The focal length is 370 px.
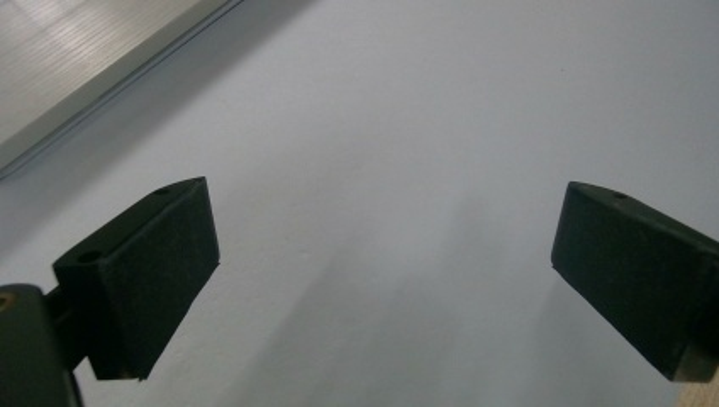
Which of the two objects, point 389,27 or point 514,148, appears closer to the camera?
point 514,148

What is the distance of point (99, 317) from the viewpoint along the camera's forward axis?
0.203 ft

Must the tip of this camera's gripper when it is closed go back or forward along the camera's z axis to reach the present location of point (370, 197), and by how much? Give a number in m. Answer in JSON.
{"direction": "forward", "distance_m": 0.042}

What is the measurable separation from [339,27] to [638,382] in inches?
8.17

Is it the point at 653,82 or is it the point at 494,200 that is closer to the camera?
the point at 494,200

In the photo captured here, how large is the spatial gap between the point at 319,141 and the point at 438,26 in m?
0.099

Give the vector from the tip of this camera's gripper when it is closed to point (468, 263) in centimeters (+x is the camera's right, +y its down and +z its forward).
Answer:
(3.0, 2.0, 2.4)

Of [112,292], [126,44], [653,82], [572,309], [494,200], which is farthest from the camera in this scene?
[126,44]

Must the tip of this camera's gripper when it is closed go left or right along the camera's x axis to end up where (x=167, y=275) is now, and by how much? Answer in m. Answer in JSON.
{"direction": "left", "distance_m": 0.049}

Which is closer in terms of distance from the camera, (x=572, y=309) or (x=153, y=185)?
(x=572, y=309)

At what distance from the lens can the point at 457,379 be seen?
11.7 cm

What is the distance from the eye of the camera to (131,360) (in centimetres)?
6.5

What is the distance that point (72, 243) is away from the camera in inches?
6.15

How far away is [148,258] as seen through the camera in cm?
7.0

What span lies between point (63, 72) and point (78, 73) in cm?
1.0

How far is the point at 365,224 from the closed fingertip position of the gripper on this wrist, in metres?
0.037

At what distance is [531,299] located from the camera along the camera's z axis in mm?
127

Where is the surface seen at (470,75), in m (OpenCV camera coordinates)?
(0.055, -0.064, 0.182)

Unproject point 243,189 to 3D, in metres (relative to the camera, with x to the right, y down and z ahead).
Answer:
(-0.051, -0.006, 0.161)

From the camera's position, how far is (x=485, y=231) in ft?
0.463

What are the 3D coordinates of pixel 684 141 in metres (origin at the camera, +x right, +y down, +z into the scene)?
(0.136, -0.026, 0.153)

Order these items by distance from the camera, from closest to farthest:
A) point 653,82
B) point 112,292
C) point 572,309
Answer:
point 112,292, point 572,309, point 653,82

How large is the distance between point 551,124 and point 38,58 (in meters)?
0.266

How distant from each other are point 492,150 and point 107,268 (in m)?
0.144

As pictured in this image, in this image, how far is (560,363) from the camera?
0.383 feet

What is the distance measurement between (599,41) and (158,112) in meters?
0.229

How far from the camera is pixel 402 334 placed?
125 mm
